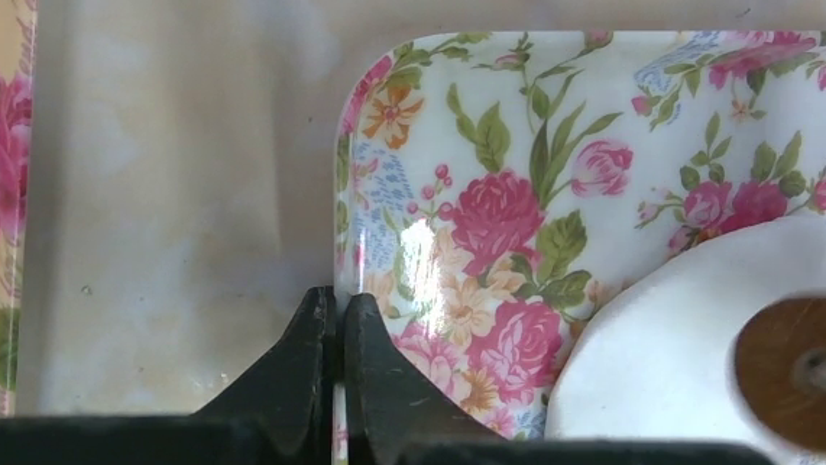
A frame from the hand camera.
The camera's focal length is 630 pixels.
**Question:** On which side should I place a label so it stays clear of the dumpling wrapper at <645, 387>, right or left?
A. right
B. left
**Answer:** B

**Question:** Suppose the dumpling wrapper at <645, 387> gets bumped leftward in the photo. Does that move it toward the centre?
A. yes
B. no
**Answer:** A

